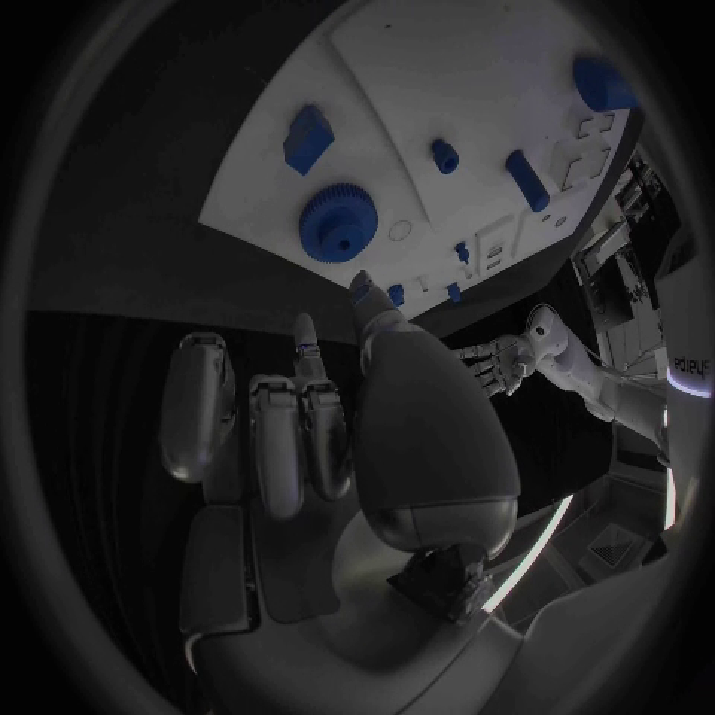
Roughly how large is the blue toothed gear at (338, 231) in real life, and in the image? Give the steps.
Physical size: about 5.0 cm
Edges: (338, 183), (338, 261)
Size in pixels = 261 - 183 = 78 px
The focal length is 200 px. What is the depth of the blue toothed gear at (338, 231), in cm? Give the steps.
Depth = focal length * physical size / size in pixels = 200 * 5.0 / 78 = 12.8 cm
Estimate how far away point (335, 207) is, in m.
0.118
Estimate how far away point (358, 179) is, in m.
0.115
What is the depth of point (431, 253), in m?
0.215
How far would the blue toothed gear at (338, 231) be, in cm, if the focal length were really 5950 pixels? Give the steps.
Depth = focal length * physical size / size in pixels = 5950 * 5.0 / 78 = 381.4 cm
